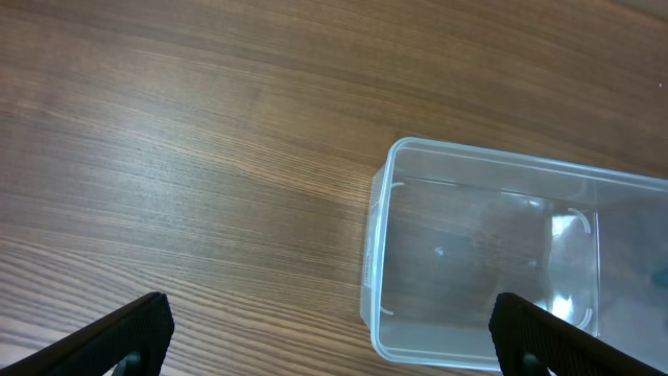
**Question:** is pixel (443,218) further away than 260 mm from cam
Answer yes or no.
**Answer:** yes

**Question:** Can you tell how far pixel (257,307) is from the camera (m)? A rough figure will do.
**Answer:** 0.35 m

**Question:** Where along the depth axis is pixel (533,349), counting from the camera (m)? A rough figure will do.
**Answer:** 0.08 m

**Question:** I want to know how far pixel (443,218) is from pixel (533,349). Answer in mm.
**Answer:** 321 mm

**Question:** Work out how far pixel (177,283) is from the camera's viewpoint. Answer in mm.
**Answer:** 339 mm

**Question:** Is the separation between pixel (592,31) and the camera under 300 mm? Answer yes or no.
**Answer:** no

